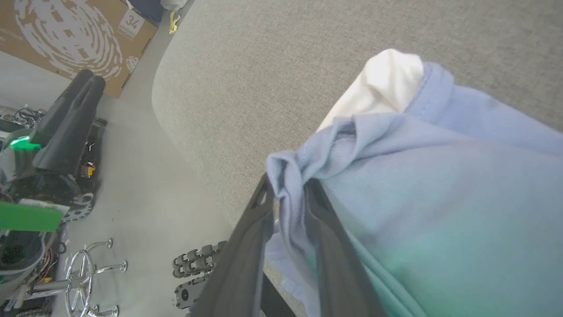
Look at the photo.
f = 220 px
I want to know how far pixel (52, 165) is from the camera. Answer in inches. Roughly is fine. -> I'd estimate 6 inches.
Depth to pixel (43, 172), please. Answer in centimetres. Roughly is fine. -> That's 15 centimetres.
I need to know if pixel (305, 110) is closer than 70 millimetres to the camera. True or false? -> False
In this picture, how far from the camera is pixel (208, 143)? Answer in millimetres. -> I'd say 257 millimetres.
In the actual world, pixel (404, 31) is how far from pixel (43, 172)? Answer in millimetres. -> Roughly 283 millimetres.
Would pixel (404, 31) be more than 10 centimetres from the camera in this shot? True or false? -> True
